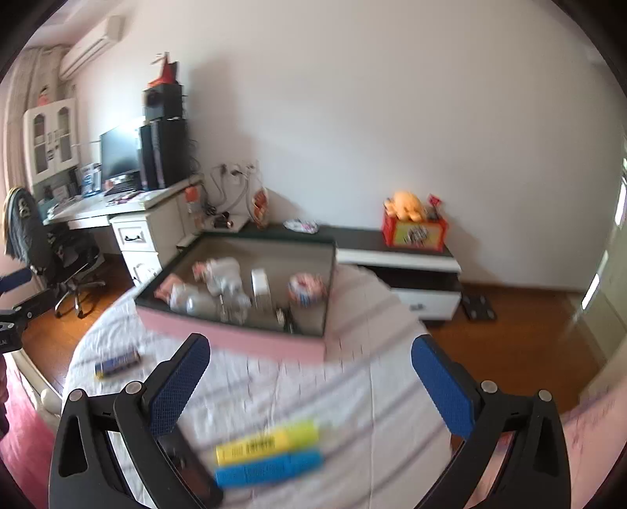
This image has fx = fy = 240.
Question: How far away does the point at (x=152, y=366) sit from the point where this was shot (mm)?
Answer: Depth: 257 mm.

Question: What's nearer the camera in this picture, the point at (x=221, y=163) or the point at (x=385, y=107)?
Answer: The point at (x=385, y=107), I think.

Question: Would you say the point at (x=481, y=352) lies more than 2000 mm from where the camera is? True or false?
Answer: False.

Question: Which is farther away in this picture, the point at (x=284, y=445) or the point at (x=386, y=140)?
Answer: The point at (x=386, y=140) is more distant.

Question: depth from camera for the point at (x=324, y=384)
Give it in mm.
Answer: It's roughly 256 mm from the lens.

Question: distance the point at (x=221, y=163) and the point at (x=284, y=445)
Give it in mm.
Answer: About 1448 mm, straight-line.

